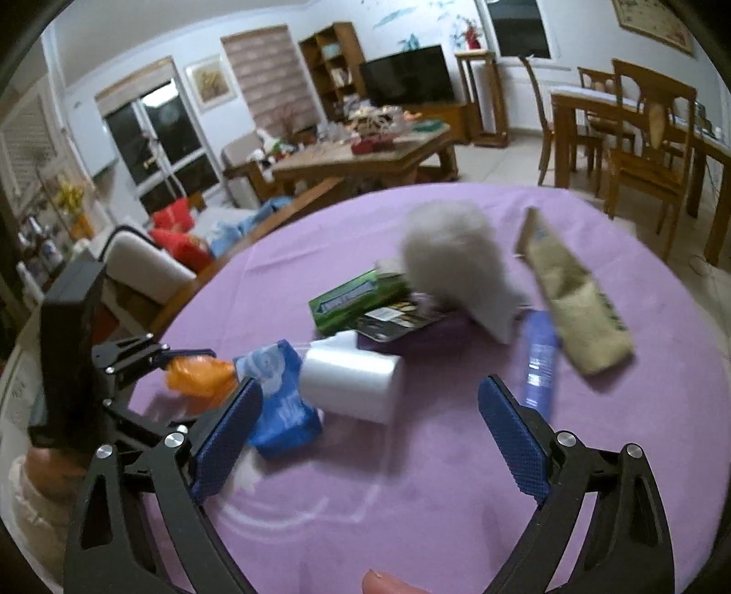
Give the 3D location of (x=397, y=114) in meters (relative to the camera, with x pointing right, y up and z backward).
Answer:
(0.215, 1.365, -1.663)

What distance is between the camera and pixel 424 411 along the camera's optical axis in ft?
0.507

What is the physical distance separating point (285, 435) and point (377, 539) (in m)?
0.079

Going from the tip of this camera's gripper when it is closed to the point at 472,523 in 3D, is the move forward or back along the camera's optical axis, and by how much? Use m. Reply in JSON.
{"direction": "back", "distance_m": 0.029}

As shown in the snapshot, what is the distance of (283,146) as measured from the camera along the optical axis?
2.868m

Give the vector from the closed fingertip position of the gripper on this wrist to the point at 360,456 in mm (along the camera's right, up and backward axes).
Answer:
(-5, -47, -14)

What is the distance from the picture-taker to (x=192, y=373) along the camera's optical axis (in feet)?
0.570

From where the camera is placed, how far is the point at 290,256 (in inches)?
12.59

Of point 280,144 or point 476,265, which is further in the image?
point 280,144

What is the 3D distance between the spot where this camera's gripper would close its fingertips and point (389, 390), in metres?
0.010

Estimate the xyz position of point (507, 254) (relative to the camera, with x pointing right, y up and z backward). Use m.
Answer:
(0.121, 0.046, -0.222)

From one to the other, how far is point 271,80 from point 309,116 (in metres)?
0.846

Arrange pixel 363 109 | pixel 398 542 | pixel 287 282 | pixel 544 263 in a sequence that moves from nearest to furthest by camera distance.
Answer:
1. pixel 398 542
2. pixel 544 263
3. pixel 287 282
4. pixel 363 109

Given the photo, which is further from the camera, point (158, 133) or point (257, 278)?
point (158, 133)

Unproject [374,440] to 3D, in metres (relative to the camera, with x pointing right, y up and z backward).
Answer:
(0.004, -0.076, -0.149)

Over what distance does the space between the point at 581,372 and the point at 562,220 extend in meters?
0.173

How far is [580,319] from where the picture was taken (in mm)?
138

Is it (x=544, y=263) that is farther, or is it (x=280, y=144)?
(x=280, y=144)

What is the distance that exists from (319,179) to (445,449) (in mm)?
2037

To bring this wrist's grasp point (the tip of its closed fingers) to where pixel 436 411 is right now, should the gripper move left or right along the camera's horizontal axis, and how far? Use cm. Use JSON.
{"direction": "right", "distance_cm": 3.9}

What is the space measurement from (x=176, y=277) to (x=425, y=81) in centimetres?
322.7

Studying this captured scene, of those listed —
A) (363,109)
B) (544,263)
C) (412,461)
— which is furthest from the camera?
(363,109)

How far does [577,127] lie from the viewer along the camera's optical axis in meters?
1.441

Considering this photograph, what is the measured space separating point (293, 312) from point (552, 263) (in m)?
0.217

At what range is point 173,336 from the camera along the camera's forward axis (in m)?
0.282

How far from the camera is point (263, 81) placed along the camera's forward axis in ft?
9.035

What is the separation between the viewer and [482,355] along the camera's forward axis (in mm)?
167
